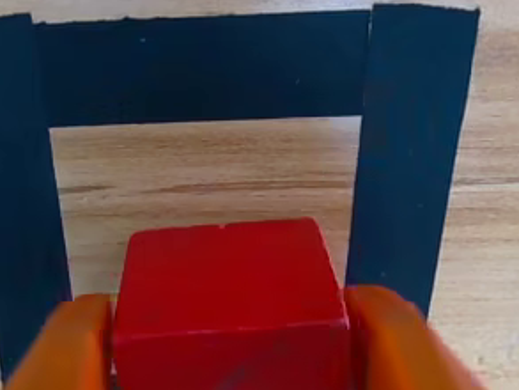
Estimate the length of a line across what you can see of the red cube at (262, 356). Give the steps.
True size ≈ 3.9 cm
Edge pixels: (116, 366), (348, 351)
Size in the image = √((348 − 116)² + (366 − 351)²) = 232 px
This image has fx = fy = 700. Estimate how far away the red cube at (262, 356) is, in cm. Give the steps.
Depth = focal length × true size / size in the image = 700 × 3.9 / 232 = 11.8 cm
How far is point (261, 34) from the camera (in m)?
0.130
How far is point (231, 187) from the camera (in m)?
0.145
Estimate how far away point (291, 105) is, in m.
0.137
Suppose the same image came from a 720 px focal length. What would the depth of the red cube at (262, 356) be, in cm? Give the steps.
Depth = focal length × true size / size in the image = 720 × 3.9 / 232 = 12.1 cm
